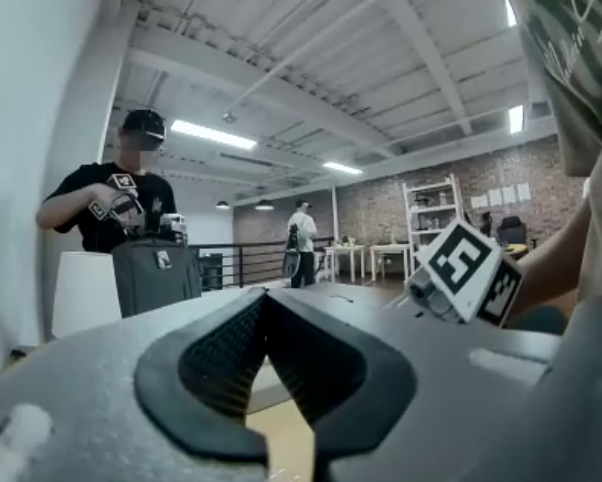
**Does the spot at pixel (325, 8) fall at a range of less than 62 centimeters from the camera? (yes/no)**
no

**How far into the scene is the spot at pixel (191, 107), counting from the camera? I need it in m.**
2.28 meters

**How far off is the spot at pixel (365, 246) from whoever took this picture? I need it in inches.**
181 inches

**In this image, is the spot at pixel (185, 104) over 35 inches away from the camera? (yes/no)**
yes

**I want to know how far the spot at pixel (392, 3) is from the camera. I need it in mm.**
949 millimeters

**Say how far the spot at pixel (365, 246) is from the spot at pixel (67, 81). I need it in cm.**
474 centimeters

